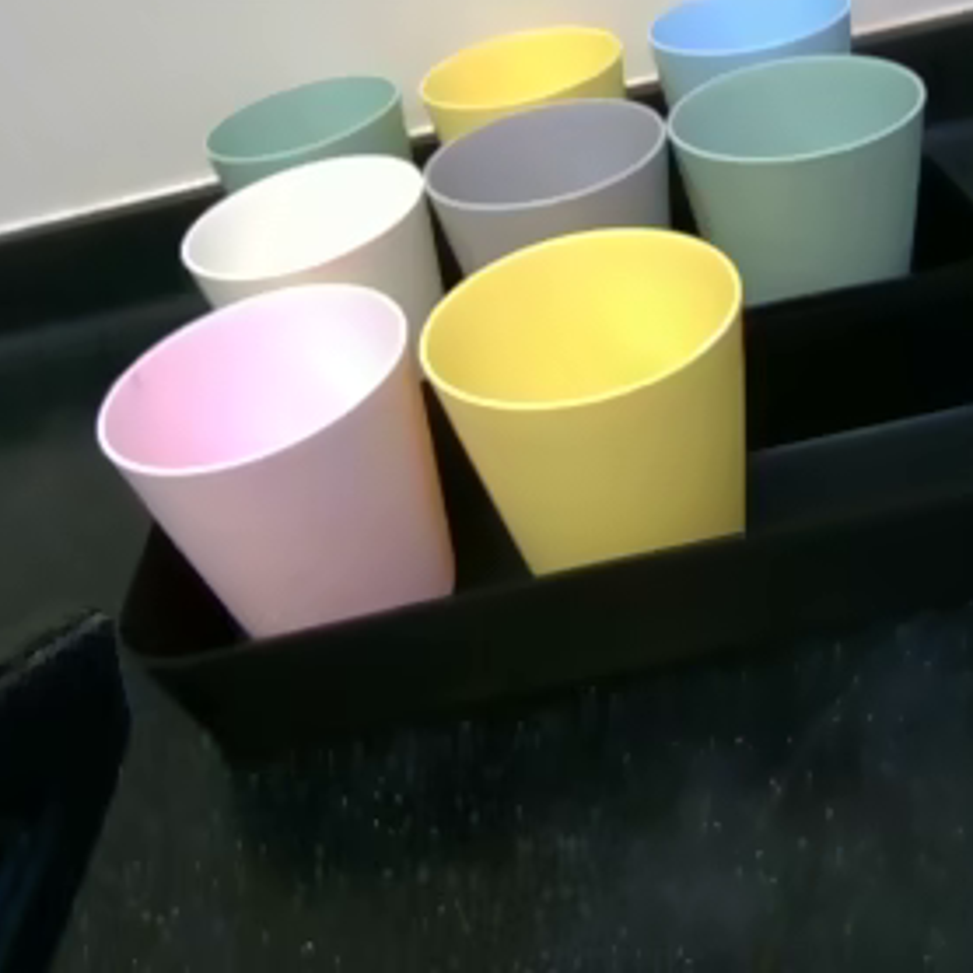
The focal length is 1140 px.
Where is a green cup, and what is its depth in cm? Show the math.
Location: (334, 117)
Opposite edges: (206, 148), (399, 113)
Span in the image = √((399 - 206)² + (148 - 113)²) = 196 px
Physical span ≈ 8.0 cm
Depth = focal length × physical span / span in the image = 1140 × 8.0 / 196 = 46.5 cm
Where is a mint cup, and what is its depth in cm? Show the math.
Location: (771, 173)
Opposite edges: (690, 197), (919, 152)
Span in the image = √((919 - 690)² + (197 - 152)²) = 233 px
Physical span ≈ 6.9 cm
Depth = focal length × physical span / span in the image = 1140 × 6.9 / 233 = 33.8 cm
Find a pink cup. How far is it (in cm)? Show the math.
Location: (264, 411)
Opposite edges: (236, 306), (305, 625)
Span in the image = √((305 - 236)² + (625 - 306)²) = 326 px
Physical span ≈ 8.6 cm
Depth = focal length × physical span / span in the image = 1140 × 8.6 / 326 = 30.1 cm
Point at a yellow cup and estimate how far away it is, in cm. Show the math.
Location: (582, 337)
Opposite edges: (563, 240), (629, 551)
Span in the image = √((629 - 563)² + (551 - 240)²) = 318 px
Physical span ≈ 8.3 cm
Depth = focal length × physical span / span in the image = 1140 × 8.3 / 318 = 29.8 cm
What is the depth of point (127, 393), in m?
0.28
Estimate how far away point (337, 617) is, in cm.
28.0
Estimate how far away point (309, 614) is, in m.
0.28
